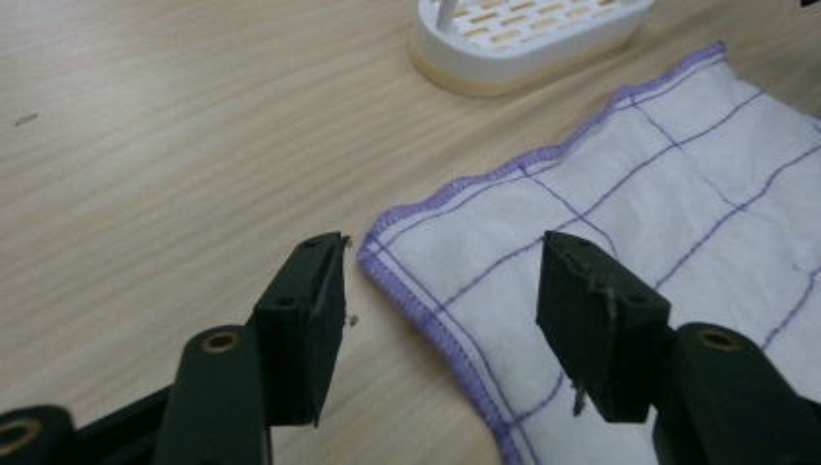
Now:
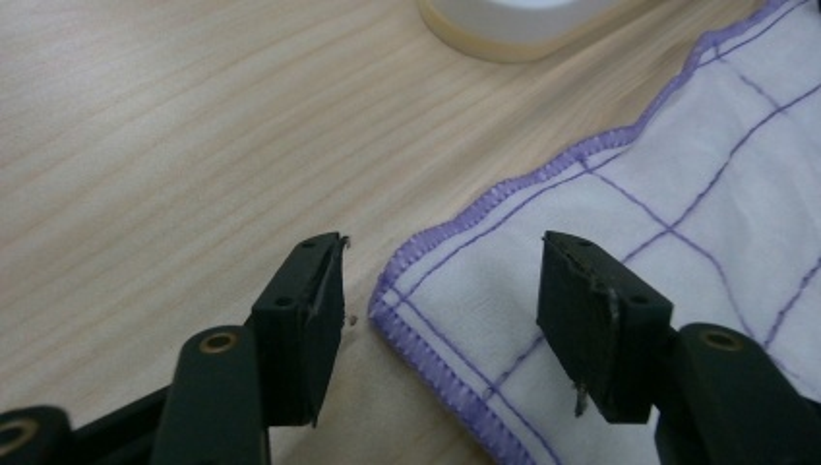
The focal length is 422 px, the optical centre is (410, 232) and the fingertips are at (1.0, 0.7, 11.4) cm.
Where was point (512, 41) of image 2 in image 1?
[477, 81]
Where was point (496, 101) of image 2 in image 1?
[463, 124]
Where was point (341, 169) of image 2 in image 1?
[342, 161]
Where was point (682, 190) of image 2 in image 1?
[592, 192]
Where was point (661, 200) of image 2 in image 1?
[576, 197]
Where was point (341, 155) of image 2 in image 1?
[343, 152]
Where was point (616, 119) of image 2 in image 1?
[552, 141]
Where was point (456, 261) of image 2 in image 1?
[424, 227]
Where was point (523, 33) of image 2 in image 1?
[486, 76]
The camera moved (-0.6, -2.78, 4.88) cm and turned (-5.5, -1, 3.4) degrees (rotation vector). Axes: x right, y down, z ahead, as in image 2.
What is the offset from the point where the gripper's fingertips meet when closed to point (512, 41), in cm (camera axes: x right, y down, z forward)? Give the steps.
Match in image 1: (477, 81)
Lens distortion: small
Without the rotation = (477, 81) rotated by (5.5, 1, -3.4) degrees = (477, 29)
Parallax in x = 477 - 512 = -35 px
Pixels from centre = 477 - 410 = 67 px
Depth = (focal length * move right - pixels from centre * move ahead) / parallax = (422 * (-0.6) - 67 * 4.88) / (-35) = (-253.2 - 326.96) / (-35) = -580.16 / (-35) = 16.6 cm
Right of the camera = (x - centre x) * depth / focal length = (512 - 410) * 16.6 / 422 = 4.0 cm
Down from the camera = (y - centre y) * depth / focal length = (41 - 232) * 16.6 / 422 = -7.5 cm
From the fingertips = (right, down, depth) - fingertips = (4.0, -7.5, 16.6) - (1.0, 0.7, 11.4) = (3.0, -8.2, 5.2) cm
Would closing now pinch that exact spot? no
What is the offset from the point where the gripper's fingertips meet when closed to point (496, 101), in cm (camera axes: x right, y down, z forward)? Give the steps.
Match in image 1: (463, 124)
Lens distortion: small
Without the rotation = (463, 124) rotated by (5.5, 1, -3.4) degrees = (464, 76)
Parallax in x = 464 - 496 = -32 px
Pixels from centre = 464 - 410 = 54 px
Depth = (focal length * move right - pixels from centre * move ahead) / parallax = (422 * (-0.6) - 54 * 4.88) / (-32) = (-253.2 - 263.52) / (-32) = -516.72 / (-32) = 16.1 cm
Right of the camera = (x - centre x) * depth / focal length = (496 - 410) * 16.1 / 422 = 3.3 cm
Down from the camera = (y - centre y) * depth / focal length = (101 - 232) * 16.1 / 422 = -5.0 cm
From the fingertips = (right, down, depth) - fingertips = (3.3, -5.0, 16.1) - (1.0, 0.7, 11.4) = (2.3, -5.7, 4.7) cm
Would closing now pinch that exact spot? no
